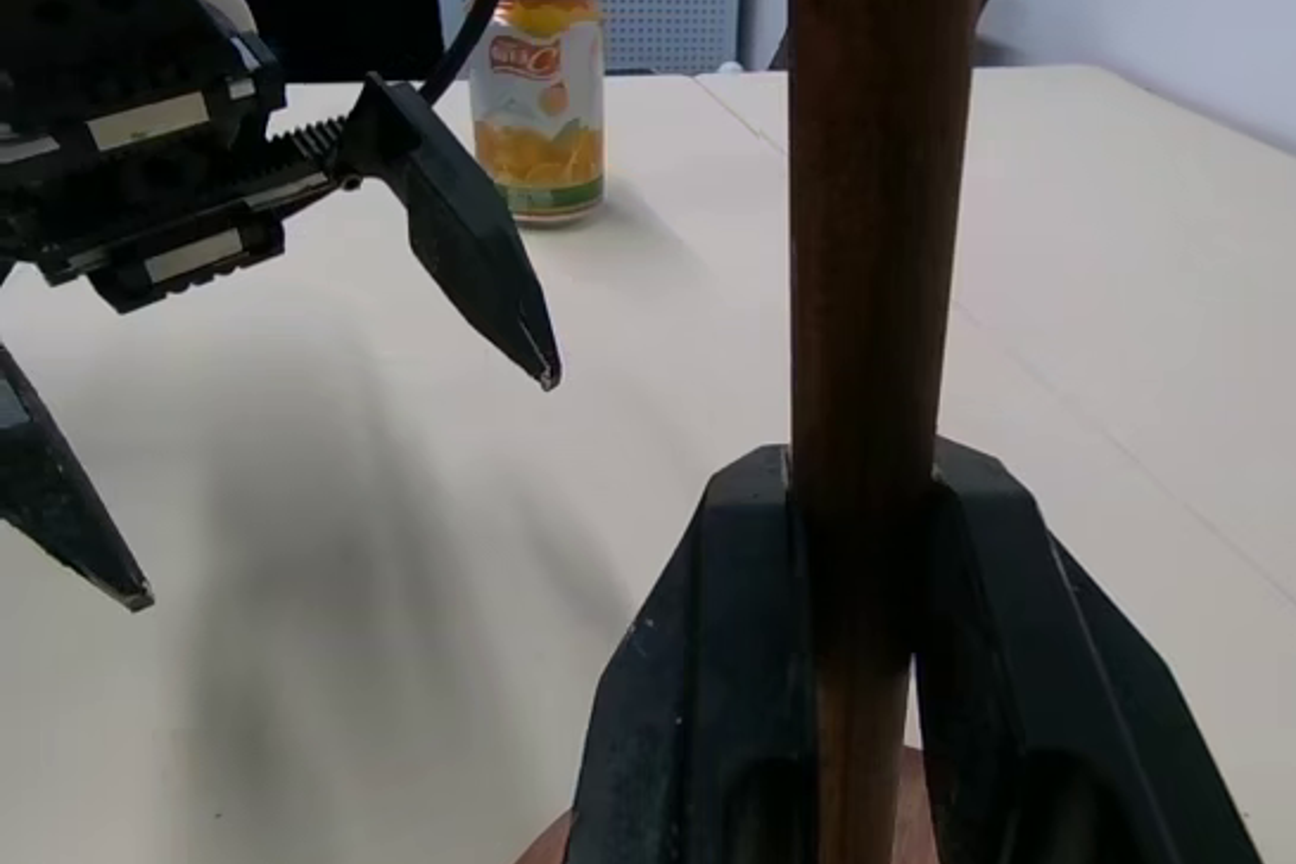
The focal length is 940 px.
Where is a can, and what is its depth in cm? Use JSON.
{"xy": [540, 65], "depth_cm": 41.2}
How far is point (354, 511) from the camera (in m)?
0.277
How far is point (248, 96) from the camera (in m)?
0.176
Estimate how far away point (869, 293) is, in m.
0.072
